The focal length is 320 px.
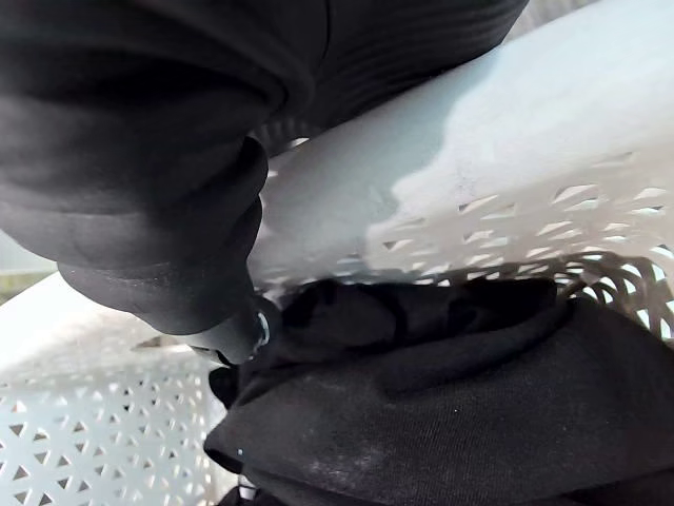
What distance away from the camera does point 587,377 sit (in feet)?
0.35

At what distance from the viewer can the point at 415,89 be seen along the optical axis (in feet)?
0.24

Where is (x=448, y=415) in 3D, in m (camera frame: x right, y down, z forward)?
(0.039, 0.049, 0.104)

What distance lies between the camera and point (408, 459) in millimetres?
102

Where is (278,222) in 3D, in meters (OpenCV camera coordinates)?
(-0.014, -0.012, 0.088)

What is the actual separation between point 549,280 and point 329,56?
0.460ft

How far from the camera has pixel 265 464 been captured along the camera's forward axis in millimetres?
124

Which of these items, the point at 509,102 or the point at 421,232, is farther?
the point at 421,232

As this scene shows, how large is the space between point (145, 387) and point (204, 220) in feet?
0.67

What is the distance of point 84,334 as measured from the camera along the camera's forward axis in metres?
0.12

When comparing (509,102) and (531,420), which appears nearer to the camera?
(509,102)

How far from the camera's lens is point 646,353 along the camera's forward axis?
0.382 ft

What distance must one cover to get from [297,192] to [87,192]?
0.05 metres

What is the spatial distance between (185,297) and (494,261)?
109mm

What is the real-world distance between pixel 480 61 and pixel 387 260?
0.06 metres

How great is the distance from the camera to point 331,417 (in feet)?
0.37

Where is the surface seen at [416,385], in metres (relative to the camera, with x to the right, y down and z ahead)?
(0.032, 0.042, 0.113)

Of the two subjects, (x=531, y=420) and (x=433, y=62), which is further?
(x=531, y=420)

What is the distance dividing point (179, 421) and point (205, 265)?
0.698 feet

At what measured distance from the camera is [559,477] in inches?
3.80

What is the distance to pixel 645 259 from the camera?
0.12 metres
